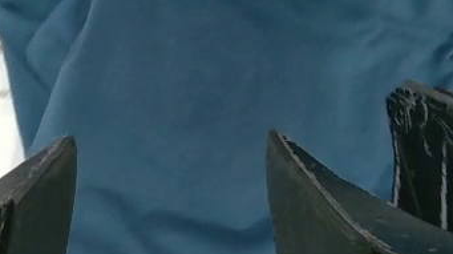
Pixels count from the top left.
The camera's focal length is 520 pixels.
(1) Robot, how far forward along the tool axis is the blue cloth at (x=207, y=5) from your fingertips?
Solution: 88 millimetres
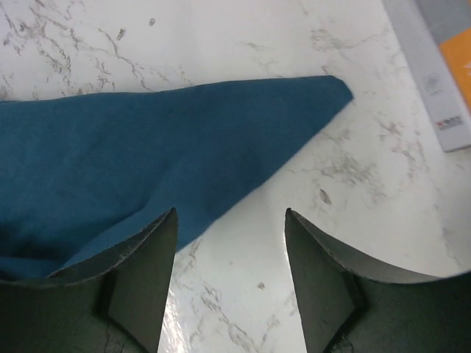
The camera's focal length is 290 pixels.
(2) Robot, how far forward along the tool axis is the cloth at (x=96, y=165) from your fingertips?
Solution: 58 millimetres
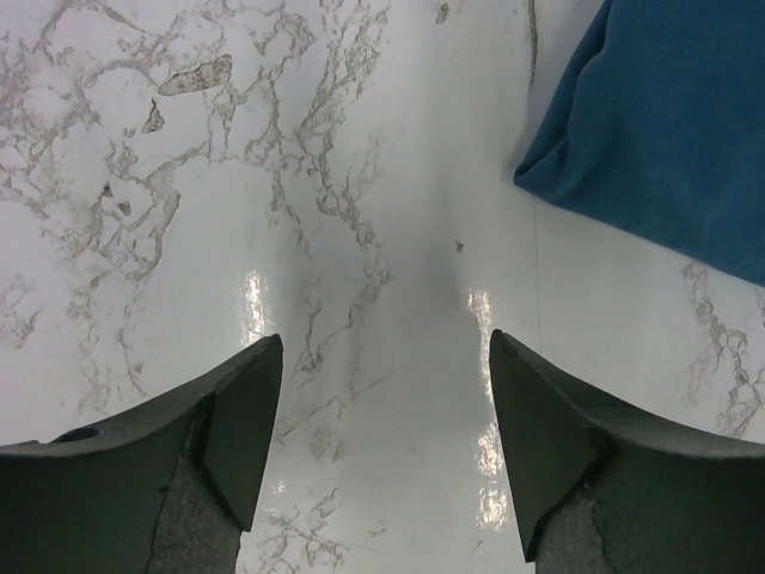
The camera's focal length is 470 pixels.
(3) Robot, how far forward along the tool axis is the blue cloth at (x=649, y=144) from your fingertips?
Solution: 50 millimetres
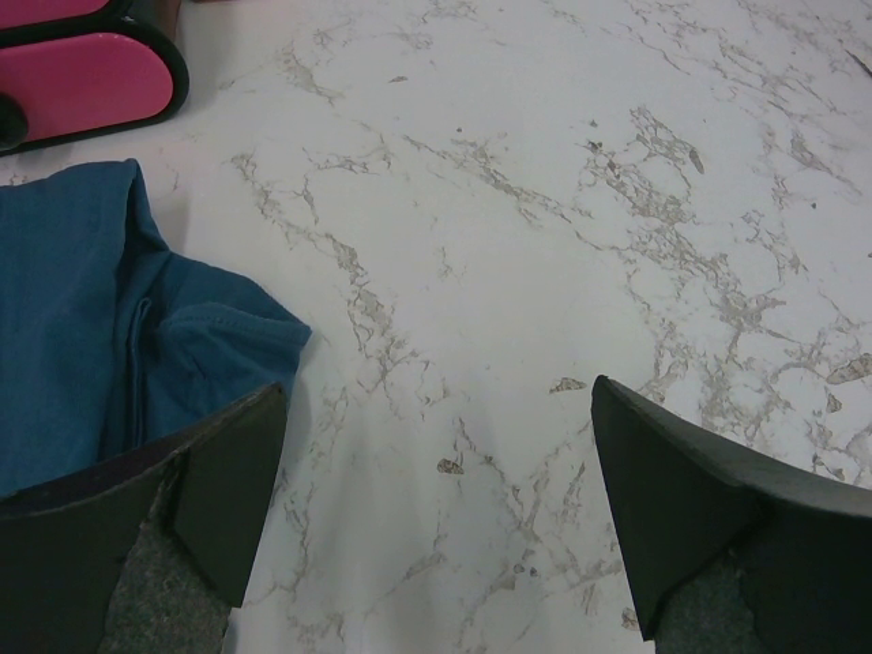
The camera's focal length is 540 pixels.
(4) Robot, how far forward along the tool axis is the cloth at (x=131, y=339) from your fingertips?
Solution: 55 millimetres
